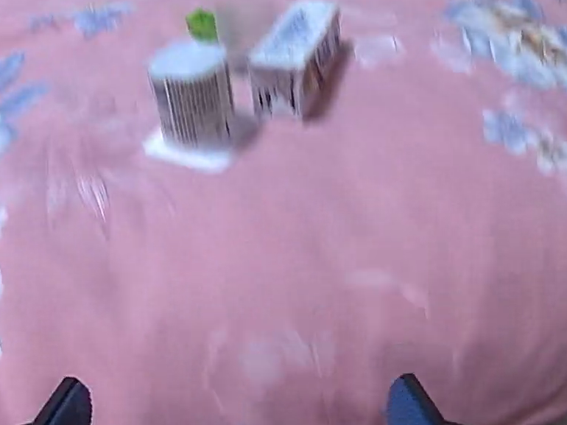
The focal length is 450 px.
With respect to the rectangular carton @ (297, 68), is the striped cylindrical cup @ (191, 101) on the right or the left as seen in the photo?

Left

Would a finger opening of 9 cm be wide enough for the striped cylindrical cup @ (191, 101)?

Yes

